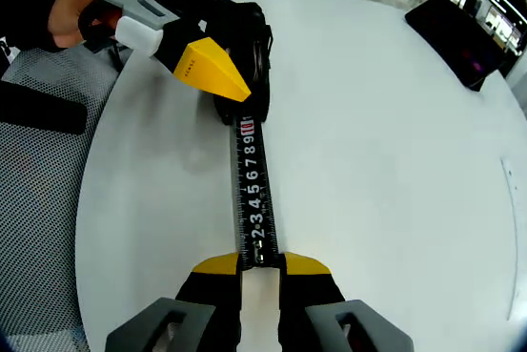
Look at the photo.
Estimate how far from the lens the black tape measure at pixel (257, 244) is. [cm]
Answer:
10.9 cm
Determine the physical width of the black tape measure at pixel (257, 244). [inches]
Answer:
0.8 in
